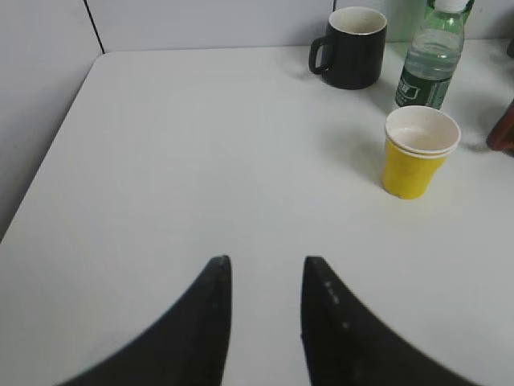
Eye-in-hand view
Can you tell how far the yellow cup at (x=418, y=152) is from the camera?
About 38.3 cm.

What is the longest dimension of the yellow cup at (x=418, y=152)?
About 9.8 cm.

